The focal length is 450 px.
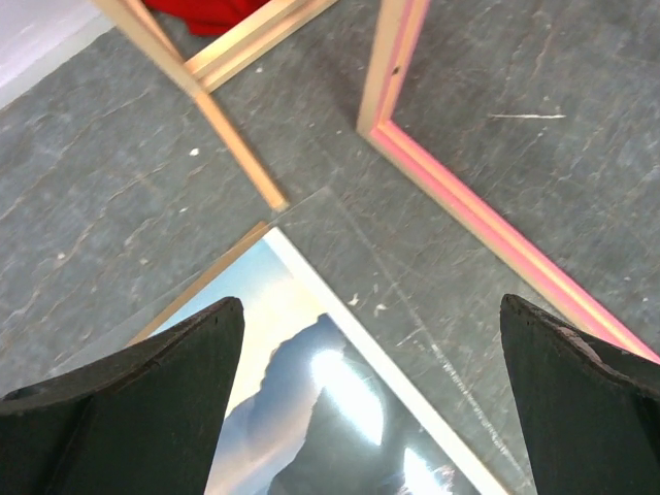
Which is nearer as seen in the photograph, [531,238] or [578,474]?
[578,474]

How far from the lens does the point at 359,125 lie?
400mm

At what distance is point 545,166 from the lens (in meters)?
0.387

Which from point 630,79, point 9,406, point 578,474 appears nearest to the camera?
point 9,406

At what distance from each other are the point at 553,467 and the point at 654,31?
17.80 inches

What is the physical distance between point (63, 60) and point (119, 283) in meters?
0.222

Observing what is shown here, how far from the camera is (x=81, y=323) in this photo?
432 mm

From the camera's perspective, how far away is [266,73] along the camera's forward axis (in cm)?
42.6

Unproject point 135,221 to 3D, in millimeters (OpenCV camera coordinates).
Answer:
(-178, -24, 432)

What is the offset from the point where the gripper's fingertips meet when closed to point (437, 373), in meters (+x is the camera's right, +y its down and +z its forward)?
(0.083, 0.093, 0.239)

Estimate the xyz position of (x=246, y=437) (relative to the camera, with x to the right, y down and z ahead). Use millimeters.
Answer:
(-73, 169, 403)

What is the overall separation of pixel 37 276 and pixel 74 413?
439mm

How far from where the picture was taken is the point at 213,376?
12.3 centimetres

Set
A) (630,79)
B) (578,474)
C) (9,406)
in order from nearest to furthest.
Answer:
(9,406) < (578,474) < (630,79)

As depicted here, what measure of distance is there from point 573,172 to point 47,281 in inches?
19.47

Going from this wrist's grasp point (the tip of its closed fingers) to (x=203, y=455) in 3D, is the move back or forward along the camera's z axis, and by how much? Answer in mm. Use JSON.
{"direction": "back", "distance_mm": 32}

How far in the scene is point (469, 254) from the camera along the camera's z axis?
0.391m

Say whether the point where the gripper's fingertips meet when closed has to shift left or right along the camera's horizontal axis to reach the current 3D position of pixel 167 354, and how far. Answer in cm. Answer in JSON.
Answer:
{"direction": "left", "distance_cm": 4.7}

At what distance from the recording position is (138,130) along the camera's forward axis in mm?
438

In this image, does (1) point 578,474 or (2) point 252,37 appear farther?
(2) point 252,37

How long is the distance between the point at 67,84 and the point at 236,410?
13.68 inches

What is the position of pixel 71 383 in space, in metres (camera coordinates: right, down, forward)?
(-0.045, 0.024, 0.083)

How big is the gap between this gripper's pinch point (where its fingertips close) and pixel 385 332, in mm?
257

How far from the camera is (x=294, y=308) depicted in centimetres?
40.5

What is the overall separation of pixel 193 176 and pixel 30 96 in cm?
17.9

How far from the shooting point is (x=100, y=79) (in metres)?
0.446

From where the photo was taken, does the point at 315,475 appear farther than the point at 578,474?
Yes
